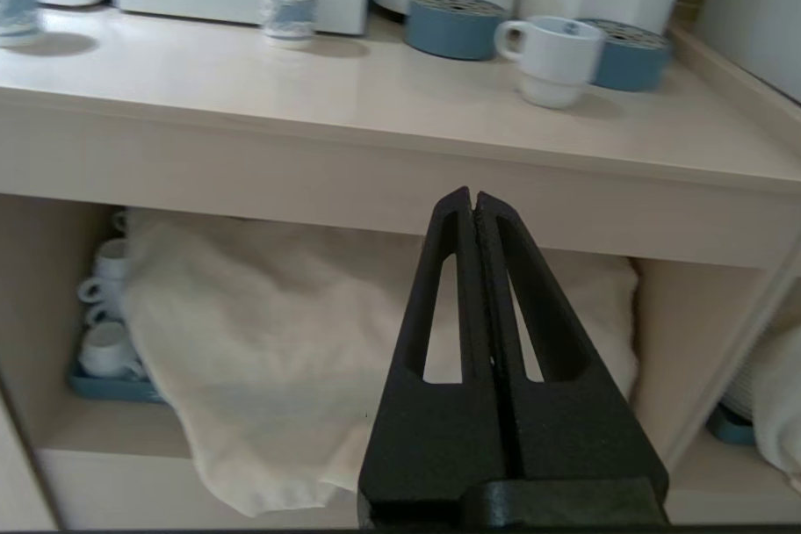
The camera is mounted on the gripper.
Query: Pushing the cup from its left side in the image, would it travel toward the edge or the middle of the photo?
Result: the edge
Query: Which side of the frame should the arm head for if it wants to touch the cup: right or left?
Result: right
